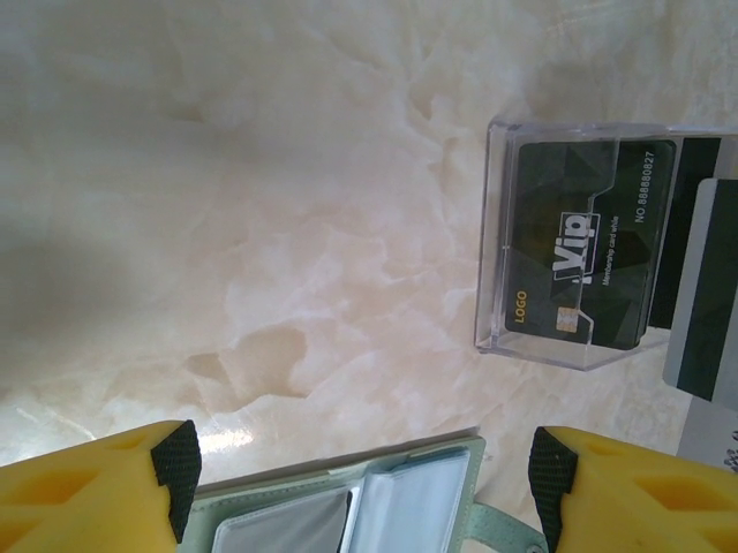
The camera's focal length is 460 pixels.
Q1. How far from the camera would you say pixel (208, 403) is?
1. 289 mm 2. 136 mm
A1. 2

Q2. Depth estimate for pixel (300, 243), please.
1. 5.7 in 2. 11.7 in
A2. 1

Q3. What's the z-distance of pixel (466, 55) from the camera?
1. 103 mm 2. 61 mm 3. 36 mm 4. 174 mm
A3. 4

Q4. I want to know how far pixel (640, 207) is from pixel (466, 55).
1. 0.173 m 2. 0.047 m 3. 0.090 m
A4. 3

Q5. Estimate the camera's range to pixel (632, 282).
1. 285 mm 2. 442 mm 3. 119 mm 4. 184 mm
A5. 4

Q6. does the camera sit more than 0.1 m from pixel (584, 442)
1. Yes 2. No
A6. 2

